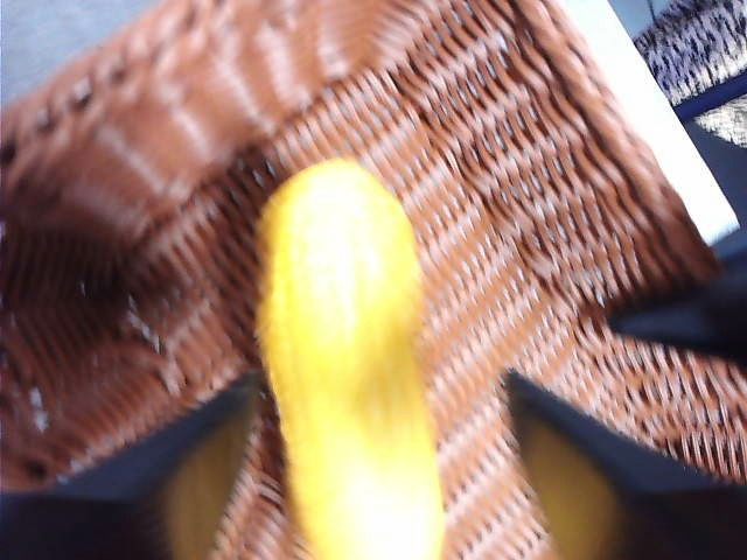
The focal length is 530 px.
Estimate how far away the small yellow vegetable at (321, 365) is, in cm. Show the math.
Actual span ≈ 5.4 cm
Edge pixels: (266, 371), (417, 356)
Apparent span = √((417 - 266)² + (371 - 356)²) = 152 px
Depth = focal length · actual span / apparent span = 530 · 5.4 / 152 = 18.8 cm
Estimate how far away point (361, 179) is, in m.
0.203
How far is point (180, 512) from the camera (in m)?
0.110
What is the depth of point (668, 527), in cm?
9.0
